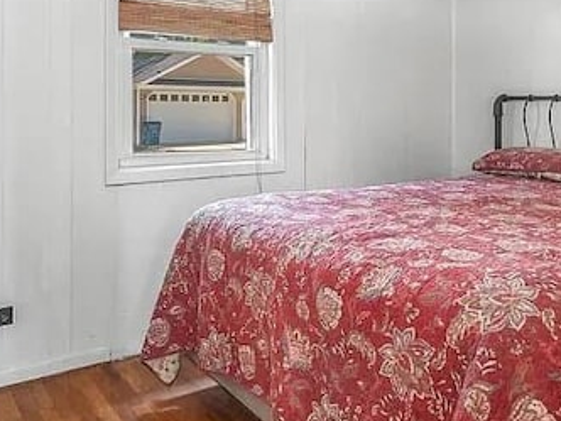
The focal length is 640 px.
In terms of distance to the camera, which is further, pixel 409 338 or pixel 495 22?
pixel 495 22

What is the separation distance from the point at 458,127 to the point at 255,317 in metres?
2.60

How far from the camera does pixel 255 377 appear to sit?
2113 mm

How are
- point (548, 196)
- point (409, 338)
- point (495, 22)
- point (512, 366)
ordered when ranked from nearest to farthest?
point (512, 366), point (409, 338), point (548, 196), point (495, 22)

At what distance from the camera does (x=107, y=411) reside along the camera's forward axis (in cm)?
253

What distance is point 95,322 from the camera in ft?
9.76

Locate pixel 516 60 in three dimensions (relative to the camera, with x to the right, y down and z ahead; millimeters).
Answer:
(1426, -909, 3755)

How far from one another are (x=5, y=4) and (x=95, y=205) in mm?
930

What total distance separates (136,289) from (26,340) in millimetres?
507

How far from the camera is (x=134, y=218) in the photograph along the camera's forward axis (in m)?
3.03

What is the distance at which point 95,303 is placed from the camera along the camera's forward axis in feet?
9.72

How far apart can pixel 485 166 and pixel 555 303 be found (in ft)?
7.72

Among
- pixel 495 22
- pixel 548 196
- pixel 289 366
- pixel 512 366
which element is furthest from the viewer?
pixel 495 22

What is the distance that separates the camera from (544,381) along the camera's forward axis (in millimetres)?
1213

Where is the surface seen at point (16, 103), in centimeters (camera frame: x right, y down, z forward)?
(-110, -45, 265)

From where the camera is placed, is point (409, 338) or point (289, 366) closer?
point (409, 338)

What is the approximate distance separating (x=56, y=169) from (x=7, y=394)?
3.01ft

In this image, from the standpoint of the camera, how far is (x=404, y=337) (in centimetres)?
147

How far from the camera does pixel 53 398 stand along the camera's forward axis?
8.70 ft

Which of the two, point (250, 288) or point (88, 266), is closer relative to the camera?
point (250, 288)

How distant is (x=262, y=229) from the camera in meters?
2.14

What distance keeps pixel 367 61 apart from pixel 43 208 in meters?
2.01

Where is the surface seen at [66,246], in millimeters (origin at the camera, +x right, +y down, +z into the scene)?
(-930, 146, 2858)
